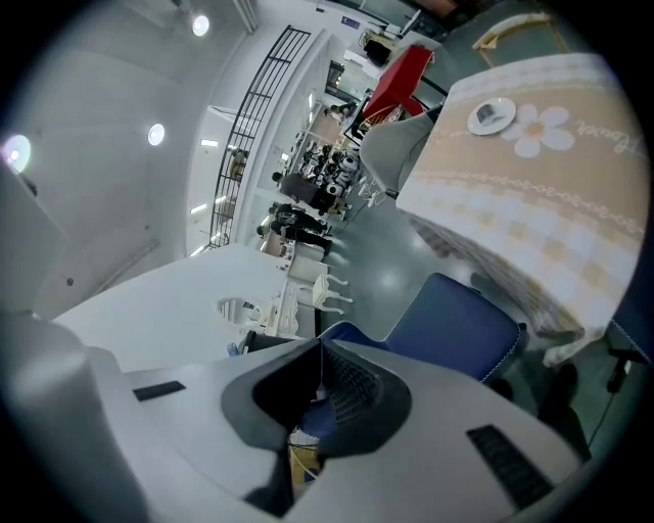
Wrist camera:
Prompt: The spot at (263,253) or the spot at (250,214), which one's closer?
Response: spot at (263,253)

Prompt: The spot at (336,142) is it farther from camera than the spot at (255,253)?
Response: yes

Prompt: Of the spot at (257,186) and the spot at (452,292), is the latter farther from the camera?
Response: no

